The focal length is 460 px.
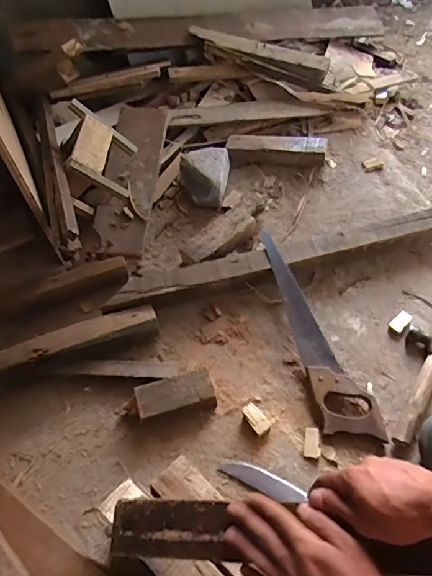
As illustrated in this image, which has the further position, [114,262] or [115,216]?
[115,216]

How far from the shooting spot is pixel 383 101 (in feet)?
4.001

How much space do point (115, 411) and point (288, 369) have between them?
1.021ft

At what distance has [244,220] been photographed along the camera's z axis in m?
0.961

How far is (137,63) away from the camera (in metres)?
1.293

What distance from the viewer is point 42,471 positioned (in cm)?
74.4

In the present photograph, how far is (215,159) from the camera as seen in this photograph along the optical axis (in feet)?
3.414

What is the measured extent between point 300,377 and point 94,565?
16.57 inches

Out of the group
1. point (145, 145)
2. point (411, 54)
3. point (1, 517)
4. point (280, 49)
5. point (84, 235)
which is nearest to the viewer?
point (1, 517)

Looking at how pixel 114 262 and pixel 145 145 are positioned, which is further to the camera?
pixel 145 145

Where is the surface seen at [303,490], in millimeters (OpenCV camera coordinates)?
(131, 304, 693)

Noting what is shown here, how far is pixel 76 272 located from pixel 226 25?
0.845 metres

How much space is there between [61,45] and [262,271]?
29.94 inches

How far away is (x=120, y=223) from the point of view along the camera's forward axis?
1005 mm

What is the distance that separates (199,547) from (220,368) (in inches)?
13.81

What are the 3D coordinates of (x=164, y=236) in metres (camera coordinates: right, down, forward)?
(-0.114, -0.113, 1.017)

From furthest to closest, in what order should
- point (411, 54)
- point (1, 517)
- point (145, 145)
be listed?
point (411, 54)
point (145, 145)
point (1, 517)

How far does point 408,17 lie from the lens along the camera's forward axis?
1.493 metres

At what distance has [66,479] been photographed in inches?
28.95

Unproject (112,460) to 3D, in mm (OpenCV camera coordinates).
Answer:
(-168, 278, 746)

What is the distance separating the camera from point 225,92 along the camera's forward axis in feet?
4.030

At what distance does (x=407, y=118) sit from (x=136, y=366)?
96.2 cm
